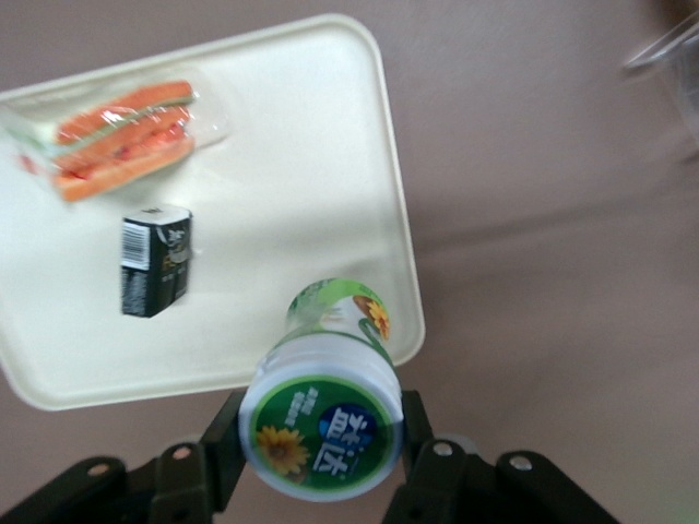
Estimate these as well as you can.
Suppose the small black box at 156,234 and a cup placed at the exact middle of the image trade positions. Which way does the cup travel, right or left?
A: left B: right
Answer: A
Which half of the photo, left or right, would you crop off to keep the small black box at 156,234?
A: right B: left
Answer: A
